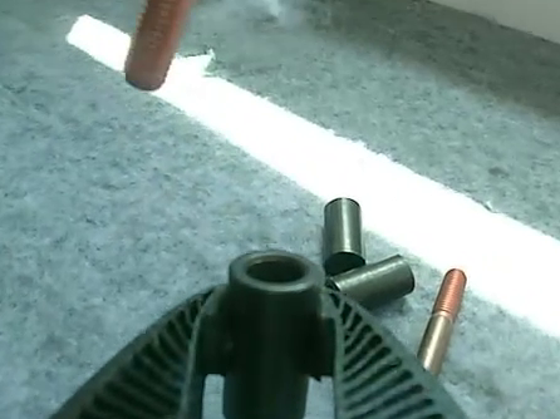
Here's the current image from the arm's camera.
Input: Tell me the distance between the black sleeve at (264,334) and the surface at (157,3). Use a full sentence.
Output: The straight-line distance between the black sleeve at (264,334) and the surface at (157,3) is 0.077 m.
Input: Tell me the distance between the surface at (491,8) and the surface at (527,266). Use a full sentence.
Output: The straight-line distance between the surface at (491,8) and the surface at (527,266) is 0.255 m.
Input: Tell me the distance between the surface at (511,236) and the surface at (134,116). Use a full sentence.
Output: The straight-line distance between the surface at (511,236) and the surface at (134,116) is 0.210 m.
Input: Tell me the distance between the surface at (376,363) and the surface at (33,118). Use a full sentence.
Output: The straight-line distance between the surface at (376,363) and the surface at (33,118) is 0.275 m.
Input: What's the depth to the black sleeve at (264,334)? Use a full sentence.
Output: From where the picture was taken, the black sleeve at (264,334) is about 0.113 m away.
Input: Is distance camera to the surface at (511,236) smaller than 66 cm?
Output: Yes
